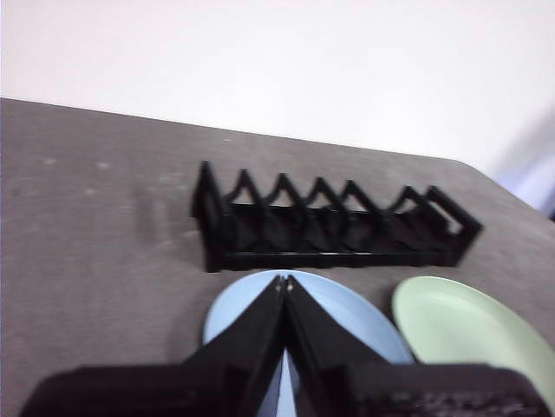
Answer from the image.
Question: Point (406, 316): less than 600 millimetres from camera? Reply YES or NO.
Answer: YES

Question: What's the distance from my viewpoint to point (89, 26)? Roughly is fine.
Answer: Looks like 626 millimetres.

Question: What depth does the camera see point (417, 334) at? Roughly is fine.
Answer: Approximately 448 millimetres.

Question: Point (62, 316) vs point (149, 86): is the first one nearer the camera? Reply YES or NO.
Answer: YES

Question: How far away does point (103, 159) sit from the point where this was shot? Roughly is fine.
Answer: 568 millimetres.

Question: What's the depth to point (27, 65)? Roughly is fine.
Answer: I'd estimate 626 millimetres.

